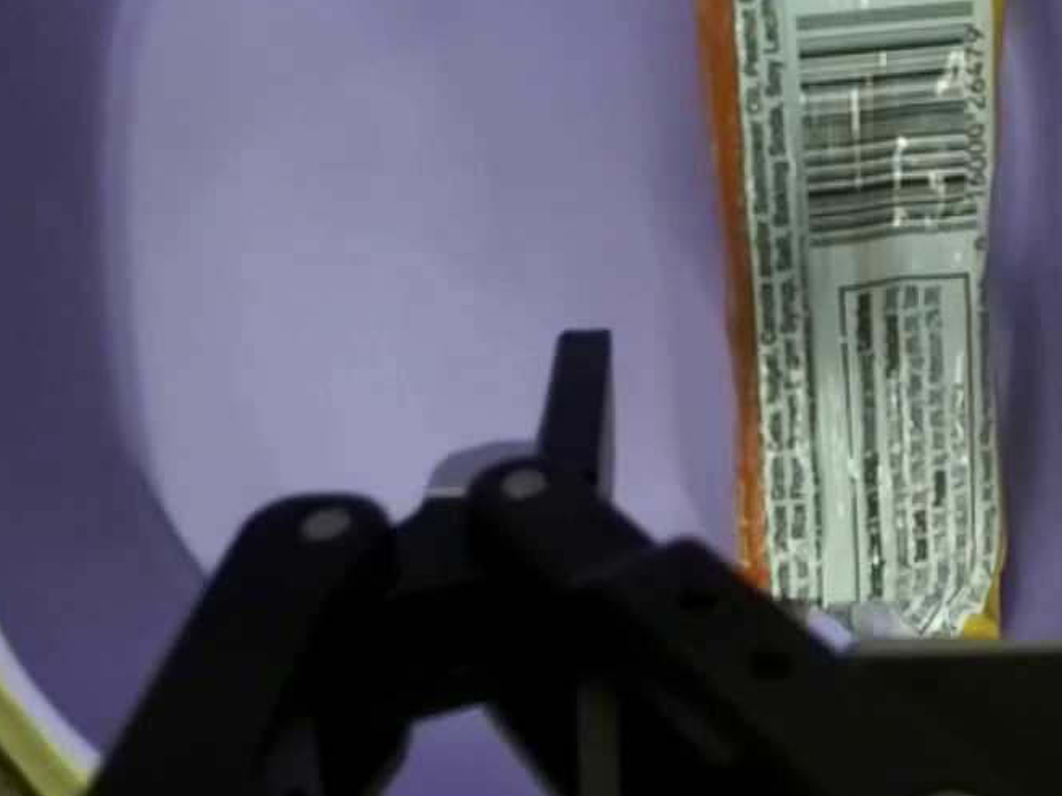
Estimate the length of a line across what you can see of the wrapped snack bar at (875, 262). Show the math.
True size ≈ 3.6 cm
Edge pixels: (731, 274), (987, 253)
Size in the image = √((987 - 731)² + (274 - 253)²) = 257 px
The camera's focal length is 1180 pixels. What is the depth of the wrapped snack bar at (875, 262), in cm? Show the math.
Depth = focal length × true size / size in the image = 1180 × 3.6 / 257 = 16.5 cm
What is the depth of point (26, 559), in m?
0.19
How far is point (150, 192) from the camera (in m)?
0.20
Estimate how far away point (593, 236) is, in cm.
19.7
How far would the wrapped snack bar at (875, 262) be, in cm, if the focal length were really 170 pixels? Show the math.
Depth = focal length × true size / size in the image = 170 × 3.6 / 257 = 2.4 cm
